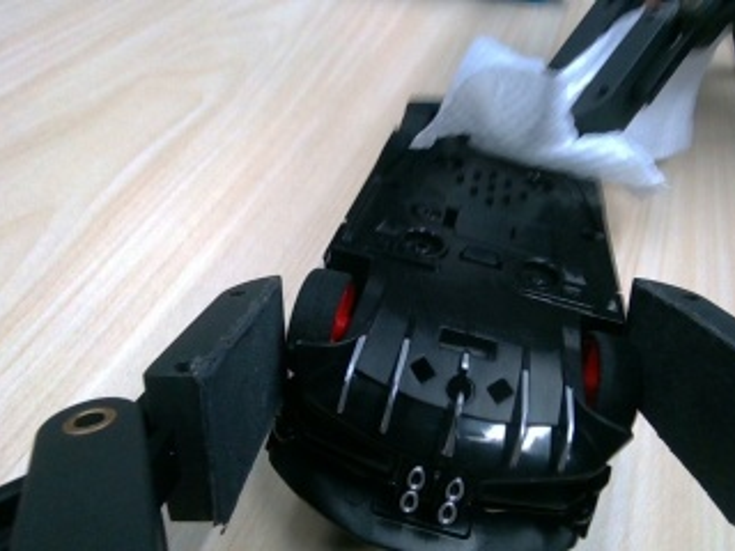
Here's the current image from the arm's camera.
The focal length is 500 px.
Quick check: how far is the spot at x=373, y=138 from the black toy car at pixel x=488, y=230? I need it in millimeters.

103

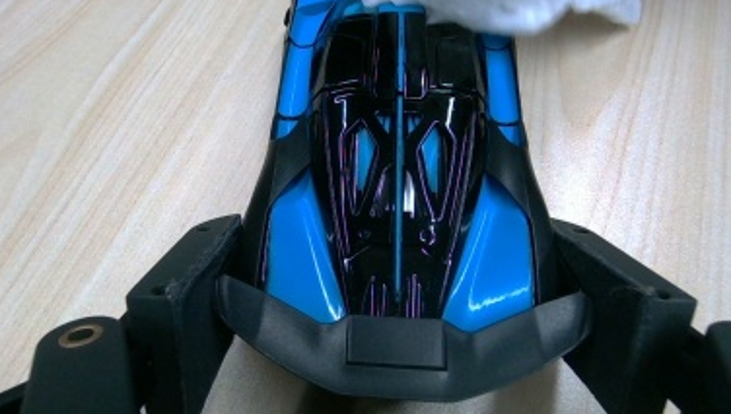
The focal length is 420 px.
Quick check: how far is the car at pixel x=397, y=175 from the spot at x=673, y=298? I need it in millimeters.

46

